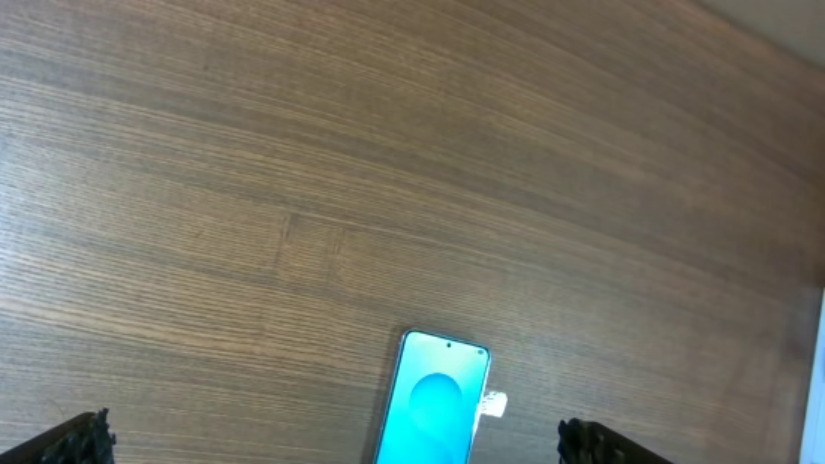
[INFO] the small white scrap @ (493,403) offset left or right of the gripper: Right by 11.0cm.
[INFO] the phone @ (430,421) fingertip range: 25.8cm.
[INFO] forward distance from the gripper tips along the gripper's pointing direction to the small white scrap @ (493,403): 21.1cm.
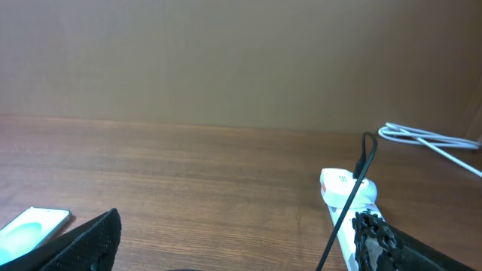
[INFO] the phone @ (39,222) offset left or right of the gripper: Left by 26.7cm.
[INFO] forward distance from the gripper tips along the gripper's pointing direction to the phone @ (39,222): 17.2cm.
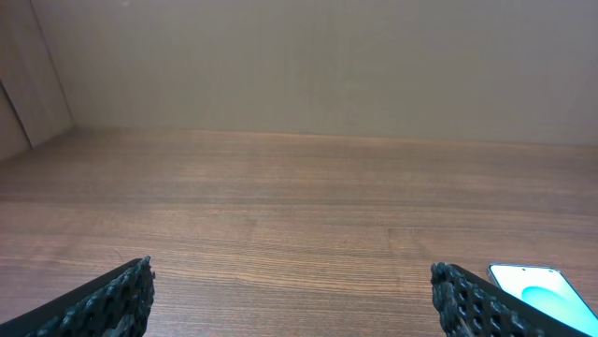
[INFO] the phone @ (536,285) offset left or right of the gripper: Right by 23.4cm.
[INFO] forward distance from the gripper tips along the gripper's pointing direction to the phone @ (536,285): 14.4cm.
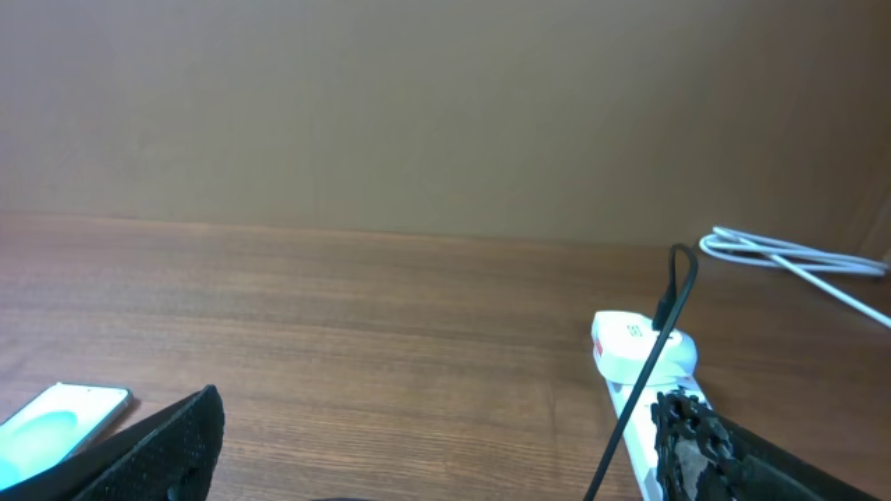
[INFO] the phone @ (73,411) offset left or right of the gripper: Left by 26.7cm.
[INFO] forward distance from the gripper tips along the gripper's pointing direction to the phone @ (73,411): 17.2cm.
